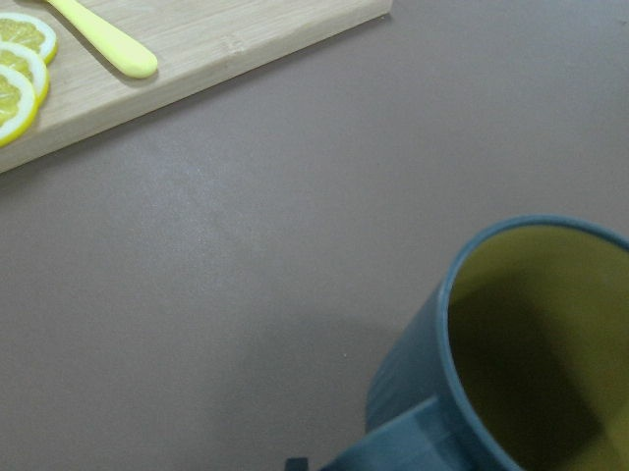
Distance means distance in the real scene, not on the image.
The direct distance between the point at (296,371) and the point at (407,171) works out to 14cm.
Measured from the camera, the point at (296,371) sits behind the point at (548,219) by 6cm.
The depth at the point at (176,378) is 19cm.
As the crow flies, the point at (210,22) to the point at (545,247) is 25cm.
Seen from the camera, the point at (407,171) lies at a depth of 27cm.
